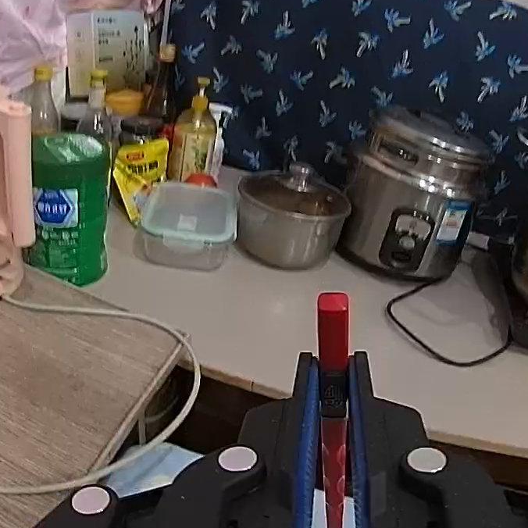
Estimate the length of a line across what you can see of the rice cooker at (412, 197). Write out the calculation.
Physical size ≈ 22.2 cm
Opposite edges: (347, 178), (472, 215)
Size in the image = √((472 - 347)² + (215 - 178)²) = 130 px
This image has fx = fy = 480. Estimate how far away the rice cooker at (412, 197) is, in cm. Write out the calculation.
Depth = focal length × physical size / size in the image = 480 × 22.2 / 130 = 82.0 cm
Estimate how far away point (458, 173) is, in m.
0.75
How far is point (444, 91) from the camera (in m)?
0.94
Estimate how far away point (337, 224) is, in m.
0.78
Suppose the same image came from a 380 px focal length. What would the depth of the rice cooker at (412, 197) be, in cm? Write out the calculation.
Depth = focal length × physical size / size in the image = 380 × 22.2 / 130 = 64.9 cm
